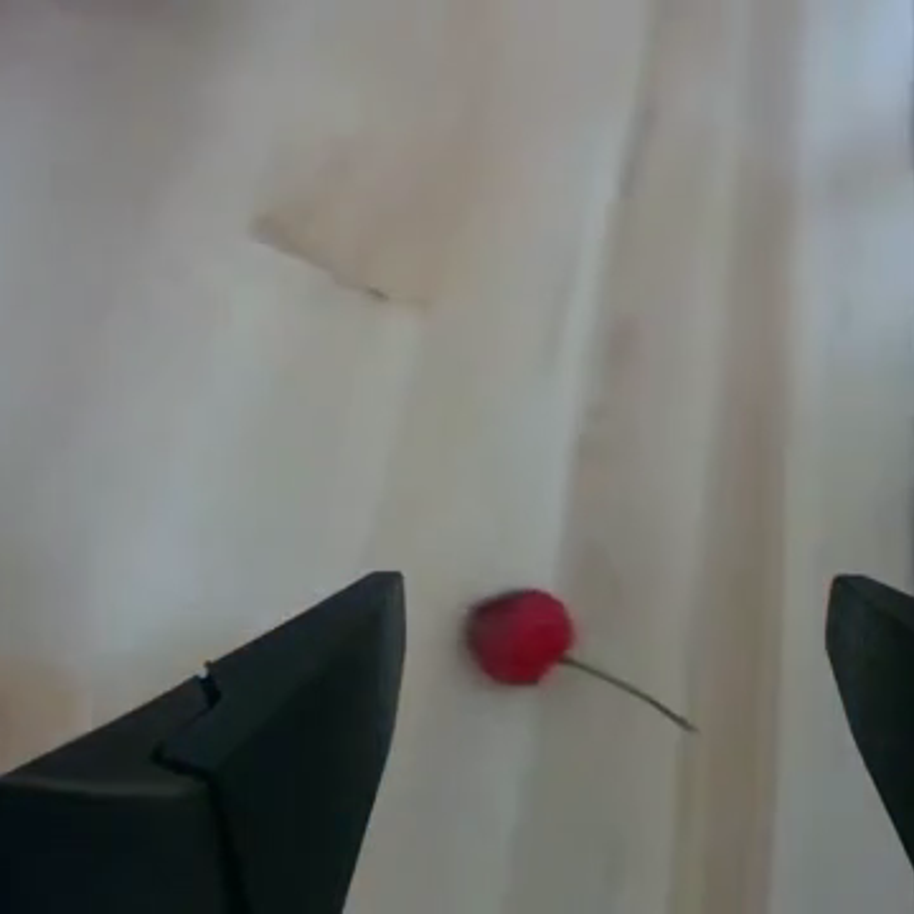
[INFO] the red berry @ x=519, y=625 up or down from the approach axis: down
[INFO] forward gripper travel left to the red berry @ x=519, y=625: 0.06m
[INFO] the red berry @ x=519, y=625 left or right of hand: left
